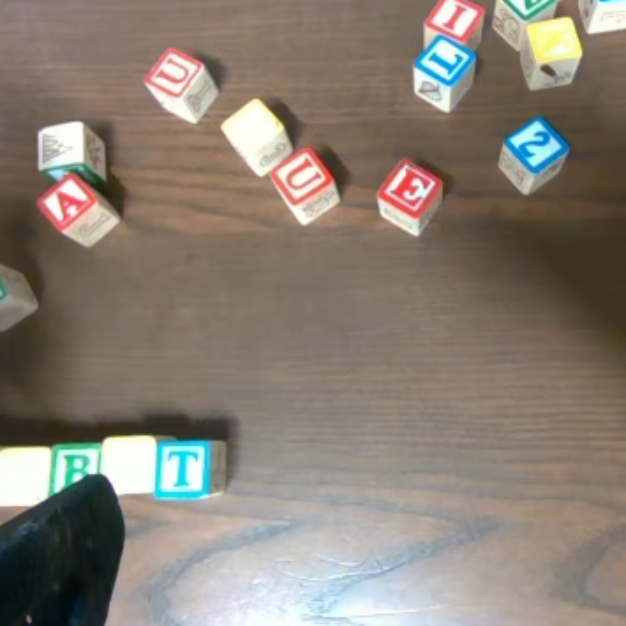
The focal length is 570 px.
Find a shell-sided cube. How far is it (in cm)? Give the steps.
Pixel: (254, 133)
Endpoints: (239, 152), (278, 120)
Span in pixels = sqrt((278 - 239)^2 + (152 - 120)^2) = 50 px
True span: about 3.2 cm
Depth = focal length * true span / span in pixels = 570 * 3.2 / 50 = 36.5 cm
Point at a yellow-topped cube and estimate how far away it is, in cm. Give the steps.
Pixel: (549, 55)
Endpoints: (522, 59), (581, 47)
Span in pixels = sqrt((581 - 522)^2 + (59 - 47)^2) = 60 px
True span: about 3.7 cm
Depth = focal length * true span / span in pixels = 570 * 3.7 / 60 = 35.1 cm
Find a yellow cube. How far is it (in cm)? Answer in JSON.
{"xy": [23, 461], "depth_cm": 31.4}
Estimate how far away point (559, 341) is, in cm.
34.8
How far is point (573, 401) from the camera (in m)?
0.34
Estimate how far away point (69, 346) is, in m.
0.36
